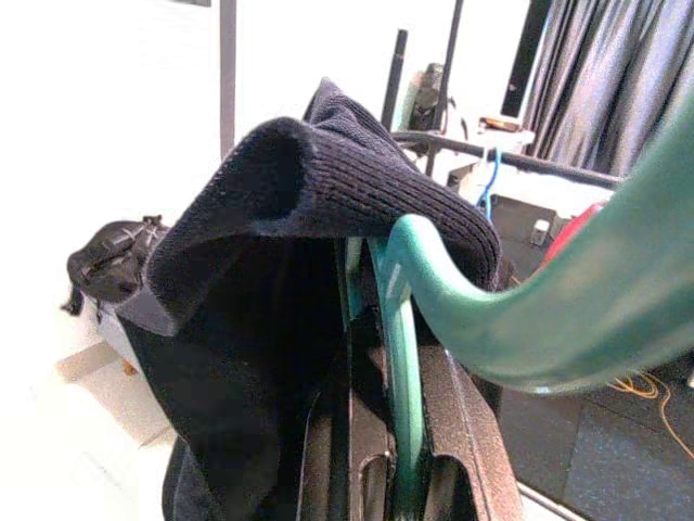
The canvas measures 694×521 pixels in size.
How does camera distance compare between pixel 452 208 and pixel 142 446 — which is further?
pixel 142 446

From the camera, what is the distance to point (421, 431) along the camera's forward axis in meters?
0.065

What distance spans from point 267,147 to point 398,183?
21 mm

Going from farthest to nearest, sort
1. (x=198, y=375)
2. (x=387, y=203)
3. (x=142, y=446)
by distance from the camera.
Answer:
(x=142, y=446) → (x=198, y=375) → (x=387, y=203)

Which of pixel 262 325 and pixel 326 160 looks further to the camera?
pixel 262 325

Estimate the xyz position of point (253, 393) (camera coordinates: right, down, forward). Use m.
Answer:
(-0.021, 0.032, 0.100)

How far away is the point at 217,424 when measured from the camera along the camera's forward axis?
0.100m

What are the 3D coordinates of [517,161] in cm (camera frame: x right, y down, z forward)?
(25.5, -13.5, 65.6)

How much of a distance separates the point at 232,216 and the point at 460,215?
0.037 m

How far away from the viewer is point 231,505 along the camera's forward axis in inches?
3.98

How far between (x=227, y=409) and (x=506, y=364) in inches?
2.83

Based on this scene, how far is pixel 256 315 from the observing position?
0.101m

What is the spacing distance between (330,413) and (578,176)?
65.8 centimetres

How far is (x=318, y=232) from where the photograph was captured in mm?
66

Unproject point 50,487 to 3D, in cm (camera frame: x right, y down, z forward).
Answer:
(-62.7, 50.2, 93.4)

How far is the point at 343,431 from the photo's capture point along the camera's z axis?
0.064 metres

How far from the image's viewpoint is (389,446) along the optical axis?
0.209ft

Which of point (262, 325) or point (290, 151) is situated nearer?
point (290, 151)

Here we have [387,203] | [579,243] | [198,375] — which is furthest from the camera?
[198,375]

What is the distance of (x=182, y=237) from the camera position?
0.234ft

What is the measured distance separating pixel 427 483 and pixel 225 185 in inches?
2.08

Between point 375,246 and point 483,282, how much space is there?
0.77 inches

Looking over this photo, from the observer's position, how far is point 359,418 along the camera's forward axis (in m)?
0.066
